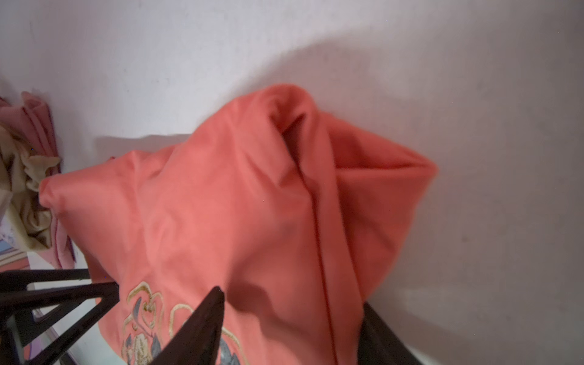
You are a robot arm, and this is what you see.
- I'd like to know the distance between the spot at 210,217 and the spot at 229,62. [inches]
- The distance is about 2.9 inches.
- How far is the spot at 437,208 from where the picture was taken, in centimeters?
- About 7.4 centimeters from the camera.
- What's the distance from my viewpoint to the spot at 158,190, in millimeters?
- The depth is 114 millimeters.
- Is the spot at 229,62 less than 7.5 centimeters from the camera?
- no
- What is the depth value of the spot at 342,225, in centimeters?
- It's 7.4 centimeters away.
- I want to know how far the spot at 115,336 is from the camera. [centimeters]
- 18.5 centimeters or so.
